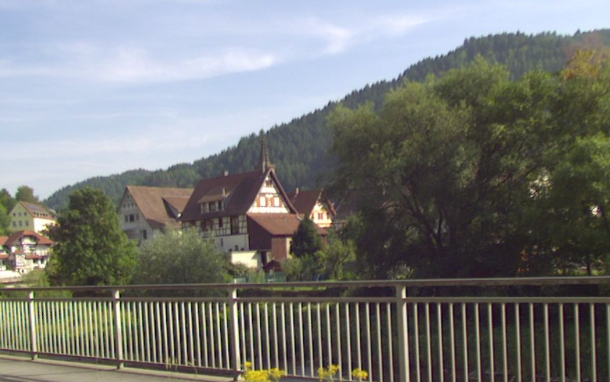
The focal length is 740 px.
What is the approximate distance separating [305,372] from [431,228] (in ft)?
147

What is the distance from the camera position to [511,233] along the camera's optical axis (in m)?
46.1

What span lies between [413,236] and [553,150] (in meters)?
13.9

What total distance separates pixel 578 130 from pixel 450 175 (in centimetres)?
874

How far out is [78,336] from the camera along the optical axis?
36.5 feet

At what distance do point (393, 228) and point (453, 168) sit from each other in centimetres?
1009

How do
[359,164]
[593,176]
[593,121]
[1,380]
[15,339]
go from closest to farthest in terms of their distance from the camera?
[1,380], [15,339], [593,176], [593,121], [359,164]

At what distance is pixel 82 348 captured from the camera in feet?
36.0

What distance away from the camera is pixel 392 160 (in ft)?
146

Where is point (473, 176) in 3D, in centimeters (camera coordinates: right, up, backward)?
(970, 73, -4408)

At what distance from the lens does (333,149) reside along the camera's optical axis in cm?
5312

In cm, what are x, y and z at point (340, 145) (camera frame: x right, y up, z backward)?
(238, 298, -5165)

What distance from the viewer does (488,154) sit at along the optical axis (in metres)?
49.4

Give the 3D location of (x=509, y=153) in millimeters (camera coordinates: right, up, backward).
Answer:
(11720, 2016, -44152)

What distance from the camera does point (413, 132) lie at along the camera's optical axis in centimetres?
4842

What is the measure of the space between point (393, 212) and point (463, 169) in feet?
37.4

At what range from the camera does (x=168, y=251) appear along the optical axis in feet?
173

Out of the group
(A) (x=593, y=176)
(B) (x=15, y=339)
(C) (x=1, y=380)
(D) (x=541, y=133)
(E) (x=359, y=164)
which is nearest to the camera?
(C) (x=1, y=380)

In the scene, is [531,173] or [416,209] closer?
[531,173]

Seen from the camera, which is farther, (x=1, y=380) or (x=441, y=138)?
(x=441, y=138)

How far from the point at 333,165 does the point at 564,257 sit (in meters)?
16.4

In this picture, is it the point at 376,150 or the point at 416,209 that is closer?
the point at 376,150

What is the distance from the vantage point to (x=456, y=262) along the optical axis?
47.5 meters
